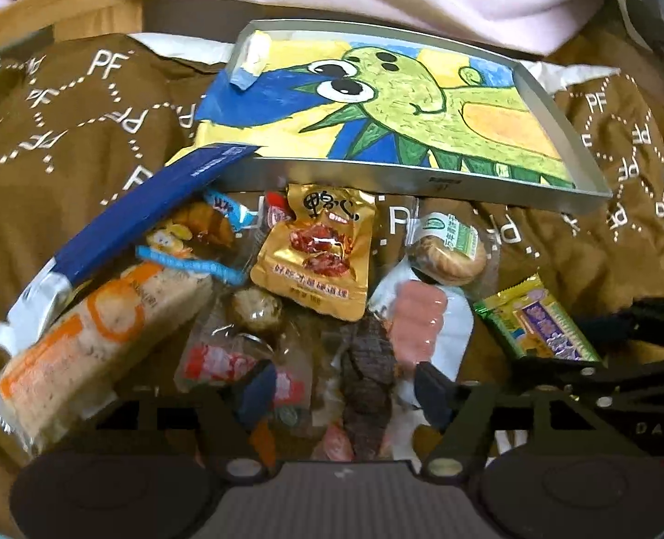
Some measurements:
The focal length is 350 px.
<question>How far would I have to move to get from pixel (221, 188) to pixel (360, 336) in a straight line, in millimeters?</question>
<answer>approx 138 mm</answer>
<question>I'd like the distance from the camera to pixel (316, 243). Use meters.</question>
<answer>The camera is 0.200 m from pixel (316, 243).</answer>
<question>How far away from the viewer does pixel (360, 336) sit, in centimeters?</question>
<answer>Roughly 16.9 cm.</answer>
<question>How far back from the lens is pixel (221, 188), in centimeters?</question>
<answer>Roughly 22.3 cm.</answer>
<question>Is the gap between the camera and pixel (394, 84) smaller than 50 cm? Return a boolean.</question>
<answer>true</answer>
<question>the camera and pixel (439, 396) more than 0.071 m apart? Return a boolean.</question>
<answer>true</answer>
